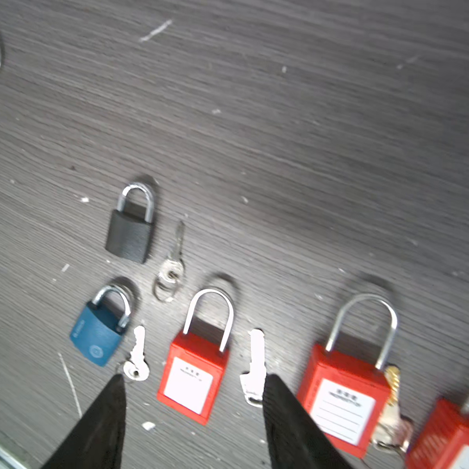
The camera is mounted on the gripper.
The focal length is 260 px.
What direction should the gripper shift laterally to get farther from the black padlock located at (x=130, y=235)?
right
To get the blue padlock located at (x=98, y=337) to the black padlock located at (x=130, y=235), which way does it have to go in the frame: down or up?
up
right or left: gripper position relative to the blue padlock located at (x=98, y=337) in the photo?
right
